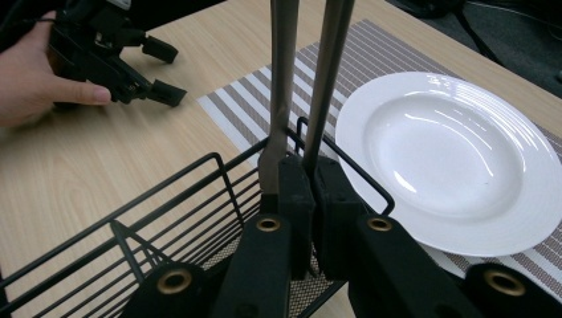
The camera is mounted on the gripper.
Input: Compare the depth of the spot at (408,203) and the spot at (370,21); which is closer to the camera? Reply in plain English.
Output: Between the spot at (408,203) and the spot at (370,21), the one closer to the camera is the spot at (408,203).
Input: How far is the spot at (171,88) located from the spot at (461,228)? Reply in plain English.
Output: The segment joining the spot at (171,88) and the spot at (461,228) has a length of 320 mm.
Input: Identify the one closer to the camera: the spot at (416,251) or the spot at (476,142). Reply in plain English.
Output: Of the spot at (416,251) and the spot at (476,142), the lower depth value goes to the spot at (416,251).
